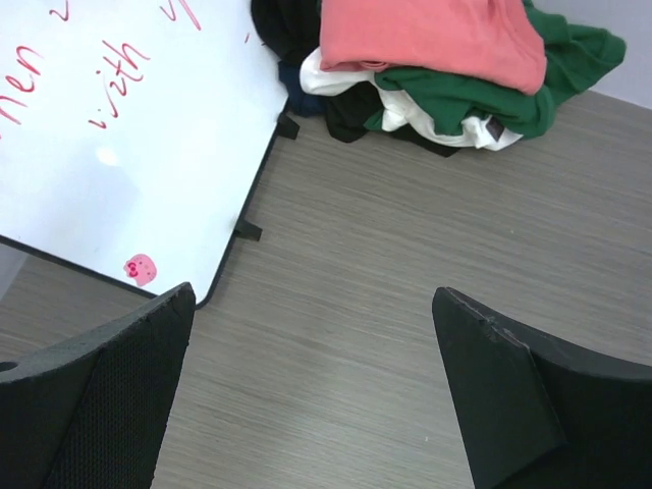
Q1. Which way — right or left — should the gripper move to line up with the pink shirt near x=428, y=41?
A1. Right.

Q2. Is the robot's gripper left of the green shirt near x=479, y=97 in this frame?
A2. Yes.

